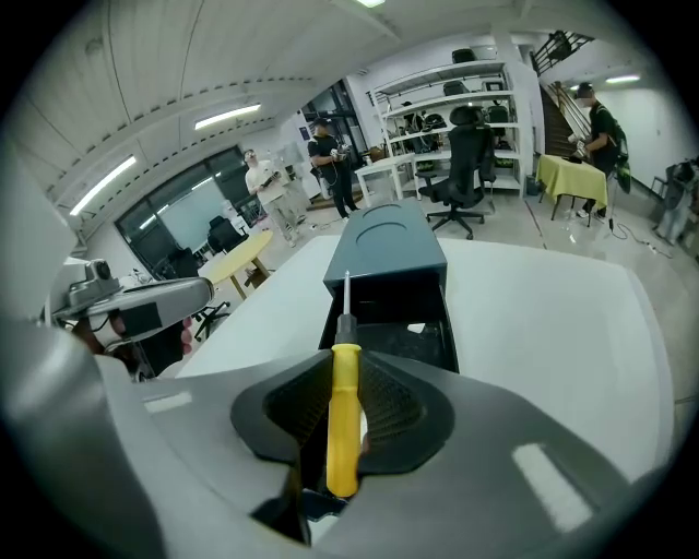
(1) Is the spot at <244, 144> or the drawer at <400, 322> the nearer one?
Solution: drawer at <400, 322>
(2) Looking at this photo, what's the depth of the spot at <259, 165>? (Unit: feet) Leave out the unit.
Solution: 7.0
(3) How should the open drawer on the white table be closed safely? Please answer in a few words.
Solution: Push gently, keeping the opening clear.
(4) Tell me how far it is between the spot at <327, 339> and the drawer at <400, 322>. (Unit: feet) Leave out the unit.
Solution: 0.3
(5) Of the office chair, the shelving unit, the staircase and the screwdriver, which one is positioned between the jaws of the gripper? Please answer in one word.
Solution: Screwdriver
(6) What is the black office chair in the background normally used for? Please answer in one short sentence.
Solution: It is normally used for sitting at a desk or table.
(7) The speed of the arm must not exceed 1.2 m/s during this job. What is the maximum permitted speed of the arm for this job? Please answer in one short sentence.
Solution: The maximum permitted arm speed is 1.2 m/s.
(8) I'd like to know which is nearer the camera: the spot at <328, 177> or the spot at <238, 201>.
Solution: spot at <328, 177>
